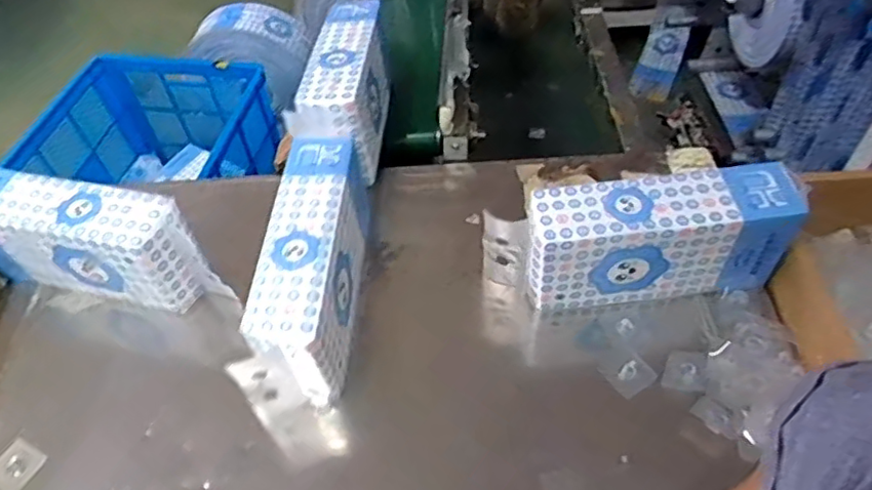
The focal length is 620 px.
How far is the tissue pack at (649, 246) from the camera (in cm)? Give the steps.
Edges: (528, 250), (806, 218)
Actual size ≈ 37.3 cm
Size in the image = √((806 - 528)² + (250 - 218)²) = 280 px
Depth = focal length · actual size / size in the image = 620 · 37.3 / 280 = 82.6 cm
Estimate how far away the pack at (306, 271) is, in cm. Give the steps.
Edges: (349, 137), (302, 392)
Actual size ≈ 34.9 cm
Size in the image = √((349 - 302)² + (392 - 137)²) = 259 px
Depth = focal length · actual size / size in the image = 620 · 34.9 / 259 = 83.5 cm
